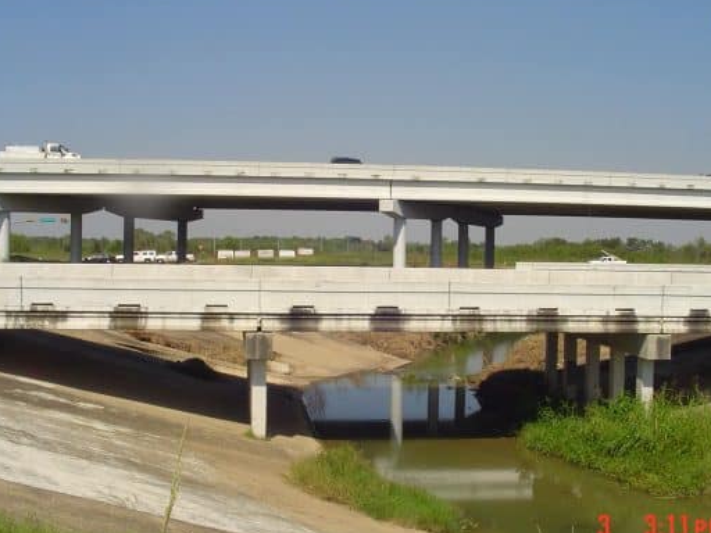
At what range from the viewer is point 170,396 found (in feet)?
97.3

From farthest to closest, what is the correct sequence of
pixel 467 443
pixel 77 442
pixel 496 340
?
pixel 496 340 > pixel 467 443 > pixel 77 442

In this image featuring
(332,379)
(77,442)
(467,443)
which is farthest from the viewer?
(332,379)

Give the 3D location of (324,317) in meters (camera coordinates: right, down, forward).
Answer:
(-1.04, 1.68, 25.95)

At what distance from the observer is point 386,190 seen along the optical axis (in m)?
35.1

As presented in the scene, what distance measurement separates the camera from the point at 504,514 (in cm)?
2245

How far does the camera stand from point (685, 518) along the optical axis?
72.3 feet

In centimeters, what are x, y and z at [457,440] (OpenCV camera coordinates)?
(403, 688, 3074)

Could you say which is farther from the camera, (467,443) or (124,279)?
(467,443)

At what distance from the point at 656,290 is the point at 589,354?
561 centimetres

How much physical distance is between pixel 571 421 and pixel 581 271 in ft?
18.6

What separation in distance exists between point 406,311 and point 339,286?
7.85 ft

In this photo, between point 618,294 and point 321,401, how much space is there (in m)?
16.5

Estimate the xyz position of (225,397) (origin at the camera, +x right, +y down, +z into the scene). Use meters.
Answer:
(-5.38, 5.44, 32.42)

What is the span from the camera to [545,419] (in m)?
29.9

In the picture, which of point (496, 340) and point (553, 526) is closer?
point (553, 526)

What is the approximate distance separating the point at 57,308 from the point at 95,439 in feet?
20.2

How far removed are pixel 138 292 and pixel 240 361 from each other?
20352mm

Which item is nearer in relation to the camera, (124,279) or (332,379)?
(124,279)

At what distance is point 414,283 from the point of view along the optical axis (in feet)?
85.9

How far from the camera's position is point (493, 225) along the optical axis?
4634 cm

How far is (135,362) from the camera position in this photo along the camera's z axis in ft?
112

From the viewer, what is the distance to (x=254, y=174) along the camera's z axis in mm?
34823
